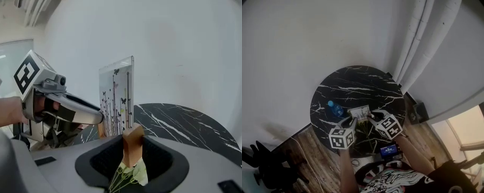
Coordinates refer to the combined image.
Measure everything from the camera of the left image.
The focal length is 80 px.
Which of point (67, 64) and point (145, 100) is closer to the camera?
point (145, 100)

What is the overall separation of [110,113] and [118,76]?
61 millimetres

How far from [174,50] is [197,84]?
10.83 inches

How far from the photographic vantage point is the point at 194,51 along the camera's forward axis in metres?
0.335

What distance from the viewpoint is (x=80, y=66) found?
894 millimetres

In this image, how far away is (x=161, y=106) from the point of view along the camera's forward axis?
53.0 centimetres

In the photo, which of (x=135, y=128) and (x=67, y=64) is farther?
(x=67, y=64)

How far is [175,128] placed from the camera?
310 mm

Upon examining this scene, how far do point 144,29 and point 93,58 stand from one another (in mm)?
533

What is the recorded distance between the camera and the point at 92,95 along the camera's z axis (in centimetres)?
95.0

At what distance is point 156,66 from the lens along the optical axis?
1.663 feet

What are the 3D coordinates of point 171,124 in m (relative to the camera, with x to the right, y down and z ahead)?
(0.258, 0.144, 0.344)

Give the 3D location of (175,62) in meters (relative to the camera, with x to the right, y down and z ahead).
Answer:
(0.352, -0.228, 0.432)

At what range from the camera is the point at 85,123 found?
12.8cm

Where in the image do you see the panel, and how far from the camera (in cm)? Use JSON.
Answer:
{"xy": [117, 100], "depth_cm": 11.7}

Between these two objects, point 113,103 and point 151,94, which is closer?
point 113,103

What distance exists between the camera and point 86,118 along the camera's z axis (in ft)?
0.419

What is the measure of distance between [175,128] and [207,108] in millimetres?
385
